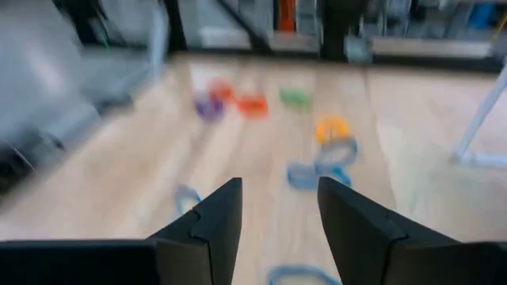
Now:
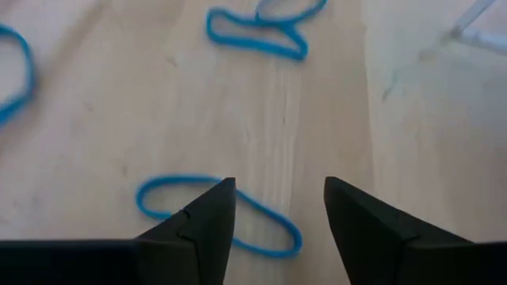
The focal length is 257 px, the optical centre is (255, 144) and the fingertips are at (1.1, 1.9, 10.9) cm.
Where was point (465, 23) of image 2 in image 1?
[459, 151]
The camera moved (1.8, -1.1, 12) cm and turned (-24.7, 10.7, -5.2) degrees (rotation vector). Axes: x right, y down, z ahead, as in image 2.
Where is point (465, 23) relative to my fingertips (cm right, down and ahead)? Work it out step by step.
Match in image 1: (459, 151)
Lens distortion: small
With the camera's turn undone = (459, 151) rotated by (24.7, -10.7, 5.2) degrees = (404, 57)
Disparity in x = 404 - 465 = -61 px
Pixels from centre = 404 - 255 = 149 px
Depth = (focal length * move right - pixels from centre * move ahead) / disparity = (257 * 1.8 - 149 * 12) / (-61) = (462.6 - 1788) / (-61) = -1325.4 / (-61) = 21.7 cm
Right of the camera ≈ 17.9 cm
Down from the camera ≈ -10.4 cm
Offset = (right, down, depth) - fingertips = (17.9, -10.4, 21.7) - (1.1, 1.9, 10.9) = (16.8, -12.3, 10.8) cm
Between the fingers? no
